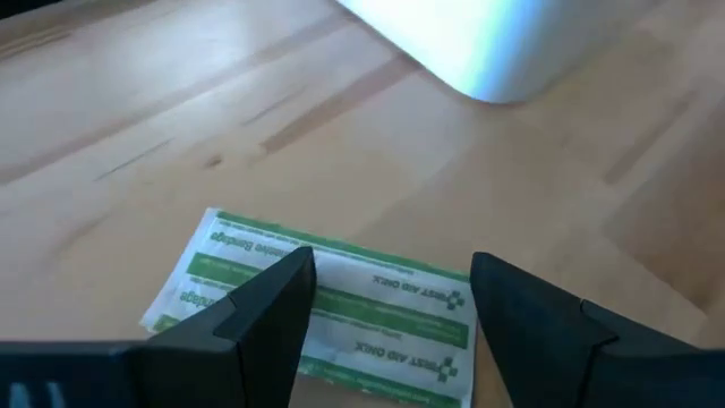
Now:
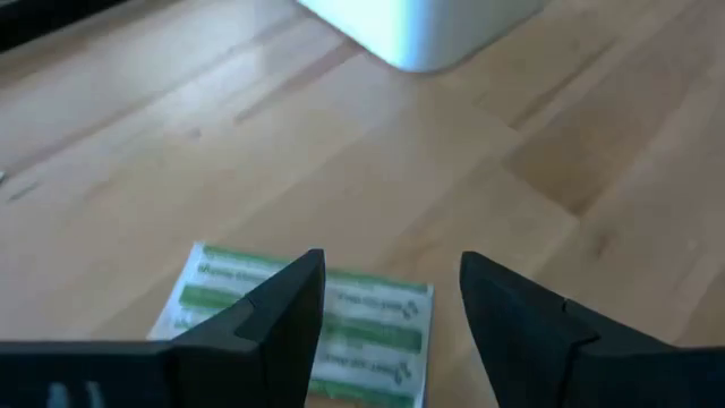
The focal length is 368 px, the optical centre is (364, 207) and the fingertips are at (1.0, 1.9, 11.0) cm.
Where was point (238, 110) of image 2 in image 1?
[265, 133]
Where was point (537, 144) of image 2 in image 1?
[638, 206]
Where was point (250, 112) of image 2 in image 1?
[281, 137]
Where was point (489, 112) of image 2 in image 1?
[578, 160]
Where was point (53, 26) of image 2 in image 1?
out of view
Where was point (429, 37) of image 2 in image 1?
[512, 69]
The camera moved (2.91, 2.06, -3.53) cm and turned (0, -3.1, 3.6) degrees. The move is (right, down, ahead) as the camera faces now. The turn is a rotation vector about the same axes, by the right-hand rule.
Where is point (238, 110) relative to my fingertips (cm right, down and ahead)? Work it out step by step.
In image 1: (265, 133)
Lens distortion: small
With the camera's turn undone = (265, 133) rotated by (0, 3.1, -3.6) degrees = (282, 140)
Disparity in x = 282 - 238 = 44 px
Pixels from centre = 282 - 364 = -82 px
Depth = (focal length * move right - pixels from centre * move ahead) / disparity = (368 * 2.91 - (-82) * (-3.53)) / 44 = (1070.88 - 289.46) / 44 = 781.42 / 44 = 17.8 cm
Right of the camera = (x - centre x) * depth / focal length = (238 - 364) * 17.8 / 368 = -6.1 cm
Down from the camera = (y - centre y) * depth / focal length = (110 - 207) * 17.8 / 368 = -4.7 cm
Offset = (right, down, depth) - fingertips = (-6.1, -4.7, 17.8) - (1.0, 1.9, 11.0) = (-7.1, -6.6, 6.8) cm
Between the fingers? no
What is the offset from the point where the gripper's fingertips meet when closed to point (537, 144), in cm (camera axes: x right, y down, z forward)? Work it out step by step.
In image 1: (638, 206)
Lens distortion: small
With the camera's turn undone = (638, 206) rotated by (0, 3.1, -3.6) degrees = (670, 187)
Disparity in x = 670 - 537 = 133 px
Pixels from centre = 670 - 364 = 306 px
Depth = (focal length * move right - pixels from centre * move ahead) / disparity = (368 * 2.91 - 306 * (-3.53)) / 133 = (1070.88 - (-1080.18)) / 133 = 2151.06 / 133 = 16.2 cm
Right of the camera = (x - centre x) * depth / focal length = (537 - 364) * 16.2 / 368 = 7.6 cm
Down from the camera = (y - centre y) * depth / focal length = (144 - 207) * 16.2 / 368 = -2.8 cm
Offset = (right, down, depth) - fingertips = (7.6, -2.8, 16.2) - (1.0, 1.9, 11.0) = (6.6, -4.7, 5.2) cm
Between the fingers? no
